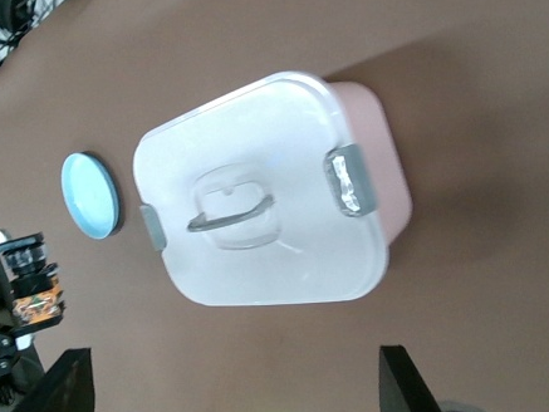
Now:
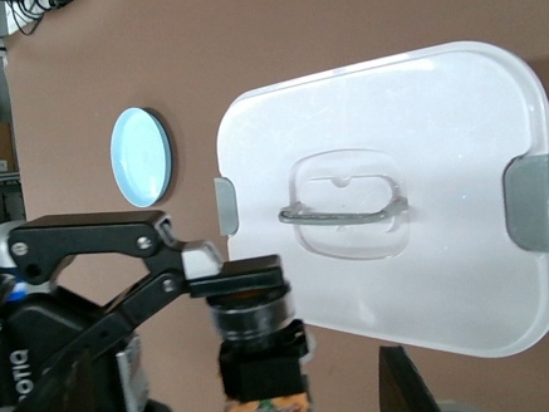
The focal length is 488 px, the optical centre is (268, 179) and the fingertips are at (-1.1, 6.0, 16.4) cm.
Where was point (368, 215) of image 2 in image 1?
[250, 213]
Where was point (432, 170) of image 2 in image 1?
[283, 170]
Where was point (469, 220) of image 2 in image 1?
[313, 202]
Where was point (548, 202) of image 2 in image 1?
[354, 180]
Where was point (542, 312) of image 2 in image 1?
[372, 258]
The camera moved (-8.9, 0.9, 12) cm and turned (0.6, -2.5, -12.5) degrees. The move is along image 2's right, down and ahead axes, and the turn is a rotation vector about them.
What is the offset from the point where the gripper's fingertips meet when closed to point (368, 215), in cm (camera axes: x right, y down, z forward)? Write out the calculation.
Match in image 1: (250, 213)
Lens distortion: small
Corrected for the turn = (250, 213) rotated by (-0.6, 2.5, 12.5) degrees = (264, 216)
Parallax in x = 264 − 368 = -104 px
Pixels from centre = 264 − 268 = -4 px
Depth = (focal length × move right − pixels from centre × move ahead) ÷ parallax = (488 × (-8.9) − (-4) × 12) ÷ (-104) = (-4343.2 − (-48)) ÷ (-104) = -4295.2 ÷ (-104) = 41.3 cm
Right of the camera = (x − centre x) × depth ÷ focal length = (368 − 268) × 41.3 ÷ 488 = 8.5 cm
Down from the camera = (y − centre y) × depth ÷ focal length = (215 − 179) × 41.3 ÷ 488 = 3.0 cm
From the fingertips = (right, down, depth) − fingertips = (8.5, 3.0, 41.3) − (-1.1, 6.0, 16.4) = (9.6, -3.0, 24.9) cm
Between the fingers? no
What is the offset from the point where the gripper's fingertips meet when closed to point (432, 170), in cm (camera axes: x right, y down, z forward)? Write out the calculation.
Match in image 1: (283, 170)
Lens distortion: small
Corrected for the turn = (283, 170) rotated by (-0.6, 2.5, 12.5) degrees = (305, 181)
Parallax in x = 305 − 432 = -127 px
Pixels from centre = 305 − 268 = 37 px
Depth = (focal length × move right − pixels from centre × move ahead) ÷ parallax = (488 × (-8.9) − 37 × 12) ÷ (-127) = (-4343.2 − 444) ÷ (-127) = -4787.2 ÷ (-127) = 37.7 cm
Right of the camera = (x − centre x) × depth ÷ focal length = (432 − 268) × 37.7 ÷ 488 = 12.7 cm
Down from the camera = (y − centre y) × depth ÷ focal length = (170 − 179) × 37.7 ÷ 488 = -0.7 cm
From the fingertips = (right, down, depth) − fingertips = (12.7, -0.7, 37.7) − (-1.1, 6.0, 16.4) = (13.8, -6.7, 21.3) cm
Between the fingers? no
